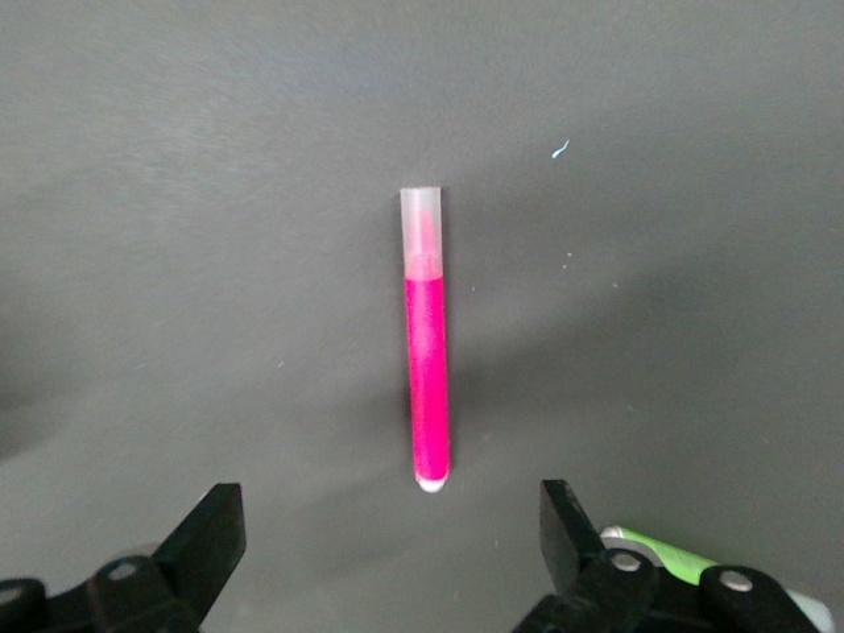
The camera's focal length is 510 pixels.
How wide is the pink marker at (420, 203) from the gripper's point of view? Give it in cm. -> Roughly 1.6cm.
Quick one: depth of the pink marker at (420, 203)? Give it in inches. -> Roughly 8.0in.
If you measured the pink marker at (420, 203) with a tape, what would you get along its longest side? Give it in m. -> Roughly 0.138m.
